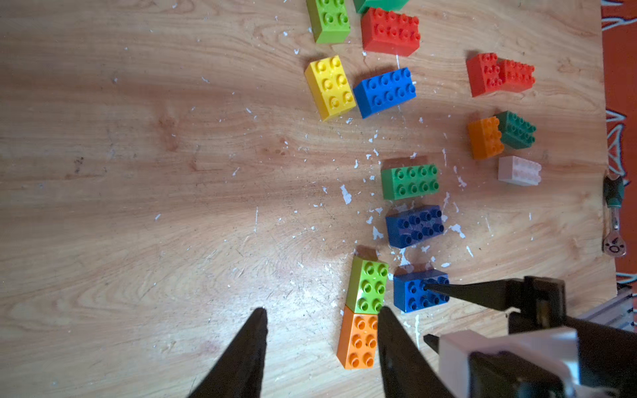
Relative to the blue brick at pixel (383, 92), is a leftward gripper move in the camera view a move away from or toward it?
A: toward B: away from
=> B: away from
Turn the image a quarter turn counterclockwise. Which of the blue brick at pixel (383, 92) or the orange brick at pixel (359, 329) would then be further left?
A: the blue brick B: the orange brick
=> A: the blue brick
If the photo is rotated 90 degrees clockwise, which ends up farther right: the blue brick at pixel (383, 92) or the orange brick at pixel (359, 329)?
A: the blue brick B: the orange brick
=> A: the blue brick
